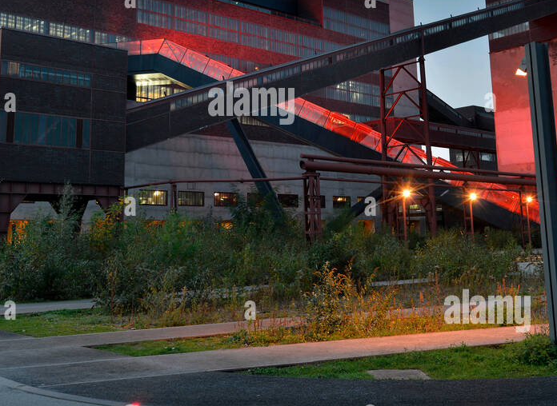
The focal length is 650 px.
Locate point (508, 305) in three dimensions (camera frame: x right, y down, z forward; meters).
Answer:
(5.23, 2.31, 15.29)

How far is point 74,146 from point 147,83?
20.0 metres

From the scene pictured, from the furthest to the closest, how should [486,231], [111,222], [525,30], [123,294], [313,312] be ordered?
[525,30]
[486,231]
[111,222]
[123,294]
[313,312]

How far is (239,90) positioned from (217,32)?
1345 inches

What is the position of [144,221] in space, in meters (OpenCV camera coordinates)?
(-5.27, 0.72, 25.35)

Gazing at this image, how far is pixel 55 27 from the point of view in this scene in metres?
54.9

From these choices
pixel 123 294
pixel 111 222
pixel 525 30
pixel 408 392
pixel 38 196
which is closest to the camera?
pixel 408 392

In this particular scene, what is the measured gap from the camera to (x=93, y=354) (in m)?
10.5

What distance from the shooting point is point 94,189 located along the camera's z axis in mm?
35349

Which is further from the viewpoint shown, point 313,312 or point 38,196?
point 38,196

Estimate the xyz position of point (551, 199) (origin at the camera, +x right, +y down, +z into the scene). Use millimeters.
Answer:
(4050, -71, 9822)

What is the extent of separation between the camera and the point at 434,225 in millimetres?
35739

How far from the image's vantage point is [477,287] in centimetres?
1882

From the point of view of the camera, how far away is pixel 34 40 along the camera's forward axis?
33.1 meters

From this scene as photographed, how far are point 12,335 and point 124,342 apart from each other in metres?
2.70

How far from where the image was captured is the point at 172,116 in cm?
3588

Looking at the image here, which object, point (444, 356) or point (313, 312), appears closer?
point (444, 356)

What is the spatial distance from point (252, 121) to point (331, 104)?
2344cm

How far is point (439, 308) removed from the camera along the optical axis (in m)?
14.9

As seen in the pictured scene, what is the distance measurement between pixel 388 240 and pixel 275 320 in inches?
563

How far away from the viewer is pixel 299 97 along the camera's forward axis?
4299 centimetres

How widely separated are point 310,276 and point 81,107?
2106 centimetres

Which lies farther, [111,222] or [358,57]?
[358,57]
